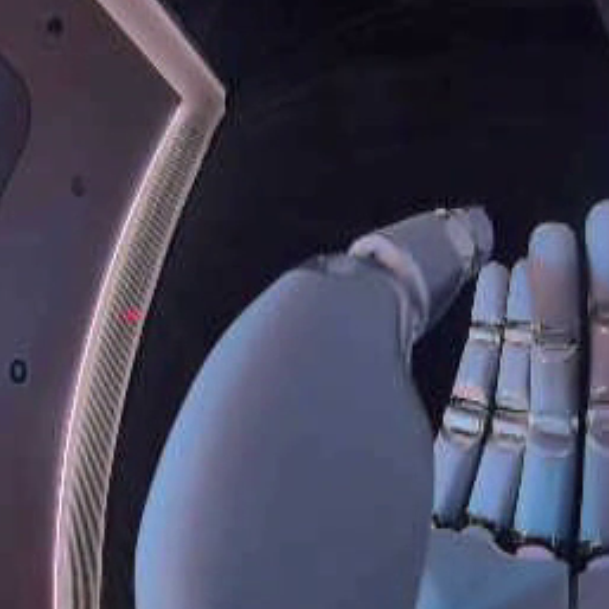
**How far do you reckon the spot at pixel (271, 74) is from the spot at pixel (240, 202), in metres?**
approx 0.68m

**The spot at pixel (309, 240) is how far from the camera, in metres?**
Estimated at 0.96m.

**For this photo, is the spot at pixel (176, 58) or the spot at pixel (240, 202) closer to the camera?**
Going with the spot at pixel (240, 202).

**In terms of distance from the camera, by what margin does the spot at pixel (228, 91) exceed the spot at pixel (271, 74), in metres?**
Something like 0.27m.

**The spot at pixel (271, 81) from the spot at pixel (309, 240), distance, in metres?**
roughly 0.94m

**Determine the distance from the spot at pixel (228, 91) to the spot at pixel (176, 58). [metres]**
My estimate is 0.37m.

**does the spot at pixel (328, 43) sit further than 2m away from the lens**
No

